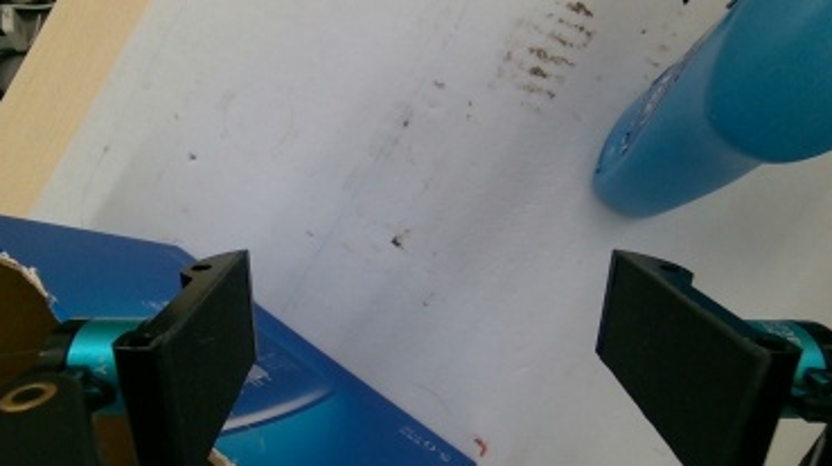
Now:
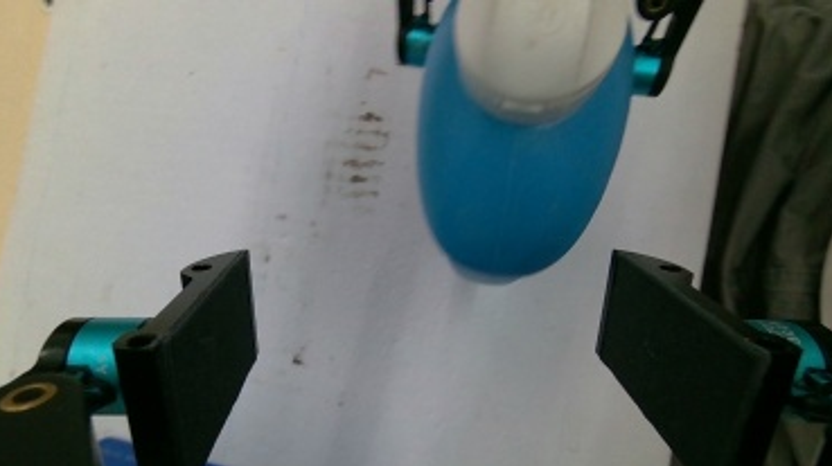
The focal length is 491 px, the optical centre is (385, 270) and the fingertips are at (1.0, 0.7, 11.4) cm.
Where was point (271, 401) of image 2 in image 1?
[354, 274]
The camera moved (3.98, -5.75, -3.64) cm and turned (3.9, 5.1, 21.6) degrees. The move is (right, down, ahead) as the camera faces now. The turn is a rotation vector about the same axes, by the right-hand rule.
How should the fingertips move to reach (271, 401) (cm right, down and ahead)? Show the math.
Same point in image 1: (354, 274)
Lens distortion: small
Corrected for the turn = (354, 274) rotated by (-3.9, -5.1, -21.6) degrees = (321, 326)
Shift in y = 326 - 401 = -75 px
Pixels from centre = 326 - 270 = 56 px
Depth = (focal length * move down - pixels from centre * move ahead) / shift = (491 * (-5.75) - 56 * (-3.64)) / (-75) = (-2823.25 - (-203.84)) / (-75) = -2619.41 / (-75) = 34.9 cm
Right of the camera = (x - centre x) * depth / focal length = (271 - 385) * 34.9 / 491 = -8.1 cm
Down from the camera = (y - centre y) * depth / focal length = (401 - 270) * 34.9 / 491 = 9.3 cm
Offset = (right, down, depth) - fingertips = (-8.1, 9.3, 34.9) - (1.0, 0.7, 11.4) = (-9.1, 8.6, 23.5) cm
Is that point where the fingertips would close? no
